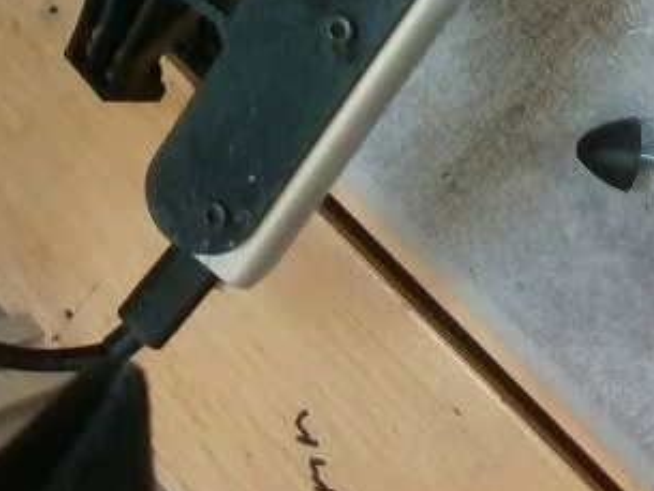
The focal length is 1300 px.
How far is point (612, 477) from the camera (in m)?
0.36
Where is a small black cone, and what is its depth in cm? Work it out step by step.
Position in the image: (612, 151)
Edge pixels: (577, 154), (640, 154)
Size in the image = 640 − 577 = 63 px
Real size ≈ 1.6 cm
Distance = focal length × real size / size in the image = 1300 × 1.6 / 63 = 33.0 cm
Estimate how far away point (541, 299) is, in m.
0.36
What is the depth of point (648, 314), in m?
0.35
